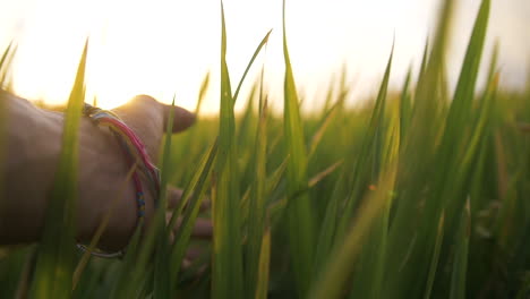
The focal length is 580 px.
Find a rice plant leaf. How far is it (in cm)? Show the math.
Location: (189, 213)
Opposite edges: (171, 293), (215, 142)
Span in the image = sqrt((215 - 171)^2 + (293 - 142)^2) = 157 px
True span: about 6.9 cm
Distance = focal length * true span / span in the image = 580 * 6.9 / 157 = 25.5 cm
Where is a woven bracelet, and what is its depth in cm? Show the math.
Location: (131, 157)
Opposite edges: (114, 113), (124, 254)
Span in the image = sqrt((124 - 114)^2 + (254 - 113)^2) = 141 px
True span: about 6.4 cm
Distance = focal length * true span / span in the image = 580 * 6.4 / 141 = 26.3 cm
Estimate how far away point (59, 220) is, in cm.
21.3
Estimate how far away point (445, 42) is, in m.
0.141
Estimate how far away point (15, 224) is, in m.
0.222
